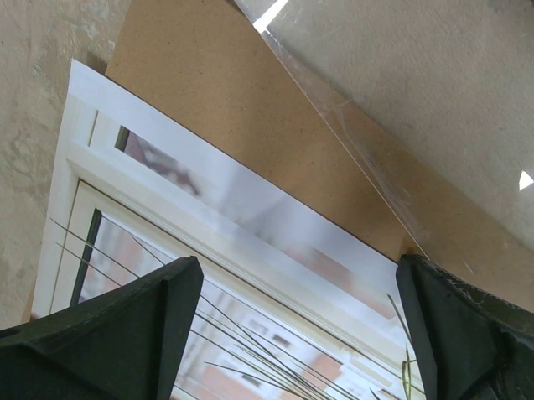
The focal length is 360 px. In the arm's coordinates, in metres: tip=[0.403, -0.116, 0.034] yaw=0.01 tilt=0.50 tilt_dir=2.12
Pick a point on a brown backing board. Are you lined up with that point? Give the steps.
Brown backing board: pixel (194, 60)
Going straight down, the gripper lands at: (310, 246)
Error right in the image ≈ -0.045 m
Error up in the image ≈ 0.076 m
Image right, in the arm's axes = (cos(yaw), sin(yaw)) = (cos(0.01), sin(0.01)) = (1.000, 0.010)
Image up, in the arm's axes = (-sin(yaw), cos(yaw)) = (-0.010, 1.000)
Move = error right × image right + error up × image up = -0.045 × (1.000, 0.010) + 0.076 × (-0.010, 1.000) = (-0.046, 0.076) m
Goal = tip + move = (0.403, -0.116) + (-0.046, 0.076) = (0.357, -0.040) m
Distance to move = √((-0.046)² + 0.076²) = 0.089 m
Lined up (within 0.02 m)? 0.089 ≥ 0.02, so no
